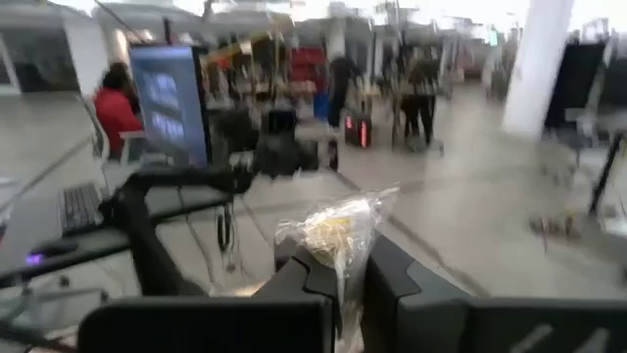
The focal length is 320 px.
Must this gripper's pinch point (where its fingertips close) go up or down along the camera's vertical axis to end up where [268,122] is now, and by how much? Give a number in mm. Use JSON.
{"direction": "up", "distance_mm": 110}

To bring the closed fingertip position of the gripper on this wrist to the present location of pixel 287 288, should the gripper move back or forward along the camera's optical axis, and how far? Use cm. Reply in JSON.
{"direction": "back", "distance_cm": 4.8}

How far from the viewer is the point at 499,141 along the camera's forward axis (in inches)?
231.97

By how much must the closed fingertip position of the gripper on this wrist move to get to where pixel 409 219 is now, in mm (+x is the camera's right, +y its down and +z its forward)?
(956, 401, 3107)

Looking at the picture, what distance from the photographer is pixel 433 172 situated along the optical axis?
4407mm

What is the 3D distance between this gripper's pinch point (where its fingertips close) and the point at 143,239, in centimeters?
65.4

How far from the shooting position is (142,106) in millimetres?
1408

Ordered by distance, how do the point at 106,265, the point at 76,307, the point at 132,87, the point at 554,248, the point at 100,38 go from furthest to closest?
1. the point at 100,38
2. the point at 132,87
3. the point at 554,248
4. the point at 106,265
5. the point at 76,307

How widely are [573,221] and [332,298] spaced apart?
4007mm

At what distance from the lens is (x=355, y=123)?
5368 millimetres

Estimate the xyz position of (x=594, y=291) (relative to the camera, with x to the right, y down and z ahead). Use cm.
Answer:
(204.0, 82.8, 228.9)

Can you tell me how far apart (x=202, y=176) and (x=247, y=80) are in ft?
17.913

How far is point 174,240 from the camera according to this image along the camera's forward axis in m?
2.780

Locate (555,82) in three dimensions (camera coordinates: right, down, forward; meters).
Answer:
(4.113, -1.608, 5.335)

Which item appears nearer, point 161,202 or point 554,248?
point 161,202

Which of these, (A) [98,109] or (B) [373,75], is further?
(B) [373,75]

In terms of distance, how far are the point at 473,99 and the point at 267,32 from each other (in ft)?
13.495

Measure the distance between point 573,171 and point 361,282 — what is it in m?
5.601

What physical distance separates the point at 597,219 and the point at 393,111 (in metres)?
3.220

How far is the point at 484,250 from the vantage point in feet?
8.986

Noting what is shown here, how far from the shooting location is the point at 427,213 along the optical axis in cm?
333.5

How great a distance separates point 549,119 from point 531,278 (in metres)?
4.465

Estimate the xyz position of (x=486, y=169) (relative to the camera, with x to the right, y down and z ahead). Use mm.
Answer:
(2493, -124, 4558)

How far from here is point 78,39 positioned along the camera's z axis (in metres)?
4.809

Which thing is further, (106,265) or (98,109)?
(98,109)

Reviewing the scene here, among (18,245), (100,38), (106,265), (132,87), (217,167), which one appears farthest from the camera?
(100,38)

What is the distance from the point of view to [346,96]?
18.620 feet
